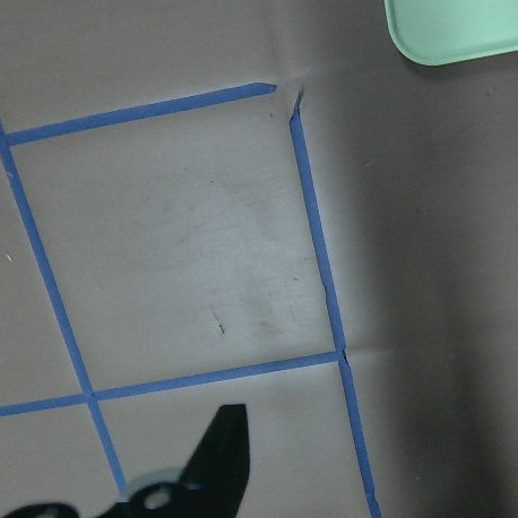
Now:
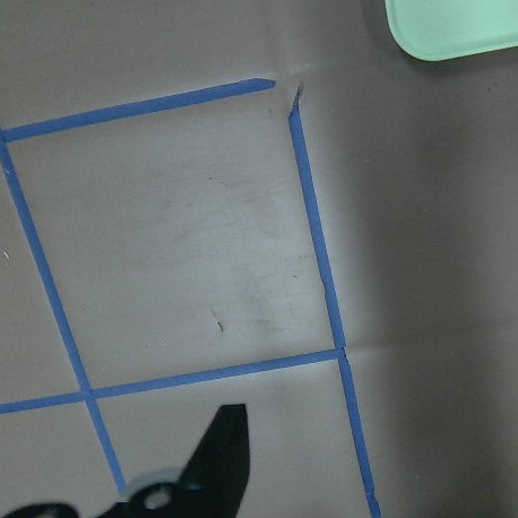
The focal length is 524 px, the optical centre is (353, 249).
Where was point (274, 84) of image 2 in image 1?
[275, 88]
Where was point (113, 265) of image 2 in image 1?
[115, 267]
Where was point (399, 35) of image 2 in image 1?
[399, 40]
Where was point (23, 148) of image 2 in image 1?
[26, 152]
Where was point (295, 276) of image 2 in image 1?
[296, 279]
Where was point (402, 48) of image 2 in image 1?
[401, 52]
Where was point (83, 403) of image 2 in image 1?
[84, 405]
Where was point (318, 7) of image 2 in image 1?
[319, 12]
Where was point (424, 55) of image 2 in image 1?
[424, 60]
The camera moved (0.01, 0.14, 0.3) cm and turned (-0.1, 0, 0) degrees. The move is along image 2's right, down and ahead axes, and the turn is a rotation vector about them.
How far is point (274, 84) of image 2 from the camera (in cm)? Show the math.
In image 1: (275, 88)
Lens distortion: small
With the camera's turn undone = (275, 88) rotated by (0.1, 0, 0) degrees = (275, 87)
Shift in y = 87 - 84 = 3 px, too small to triangulate
Depth ≈ 41.4 cm
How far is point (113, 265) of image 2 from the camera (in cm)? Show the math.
In image 1: (115, 267)
Lens distortion: small
With the camera's turn undone = (115, 267) rotated by (0.1, 0, 0) degrees = (115, 266)
Shift in x = 115 - 113 = 2 px, too small to triangulate
Depth ≈ 45.3 cm
